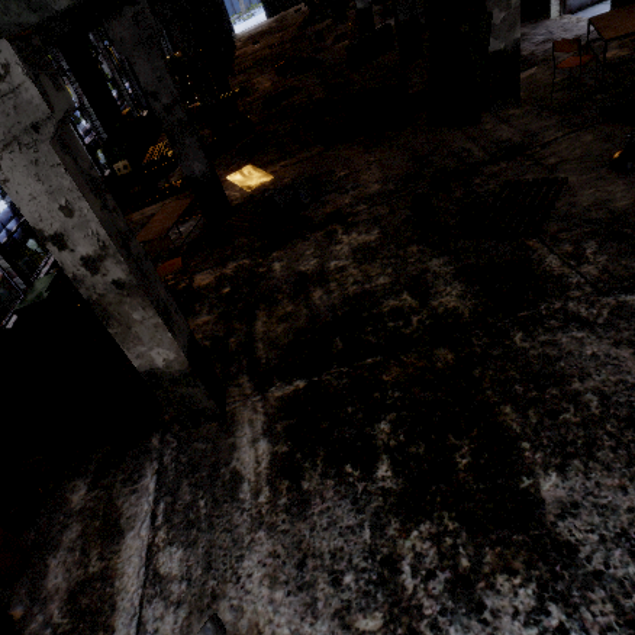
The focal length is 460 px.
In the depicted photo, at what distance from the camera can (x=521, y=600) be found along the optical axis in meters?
3.18

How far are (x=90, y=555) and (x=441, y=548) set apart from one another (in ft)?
11.2

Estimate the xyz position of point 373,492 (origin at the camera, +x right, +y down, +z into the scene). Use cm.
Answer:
(48, 157, 409)

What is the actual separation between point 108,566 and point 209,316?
12.9 feet

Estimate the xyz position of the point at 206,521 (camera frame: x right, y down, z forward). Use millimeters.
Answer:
(-1096, 2009, 4271)

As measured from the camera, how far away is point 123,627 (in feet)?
11.9

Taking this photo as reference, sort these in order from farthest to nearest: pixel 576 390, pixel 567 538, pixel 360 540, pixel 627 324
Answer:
pixel 627 324 → pixel 576 390 → pixel 360 540 → pixel 567 538

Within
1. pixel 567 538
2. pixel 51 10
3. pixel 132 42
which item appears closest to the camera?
pixel 51 10

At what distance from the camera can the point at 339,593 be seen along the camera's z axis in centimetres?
346

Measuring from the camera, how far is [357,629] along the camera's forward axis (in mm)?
3236

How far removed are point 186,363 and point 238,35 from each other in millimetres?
40161

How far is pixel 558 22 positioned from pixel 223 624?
15.0 metres

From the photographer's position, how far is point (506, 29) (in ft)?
30.0

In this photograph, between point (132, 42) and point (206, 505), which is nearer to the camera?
point (206, 505)

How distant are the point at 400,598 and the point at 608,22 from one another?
10.1 metres

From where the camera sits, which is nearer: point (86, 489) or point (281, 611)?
point (281, 611)

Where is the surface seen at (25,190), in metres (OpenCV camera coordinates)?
(-2.34, -1.00, 3.55)

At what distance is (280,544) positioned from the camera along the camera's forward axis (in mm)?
3899

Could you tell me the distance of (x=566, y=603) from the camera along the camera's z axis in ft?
10.2

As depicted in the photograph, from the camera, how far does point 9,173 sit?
3.46m

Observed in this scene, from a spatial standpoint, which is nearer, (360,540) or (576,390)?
(360,540)

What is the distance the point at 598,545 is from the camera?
3.35 meters

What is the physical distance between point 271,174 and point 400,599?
9.81 meters
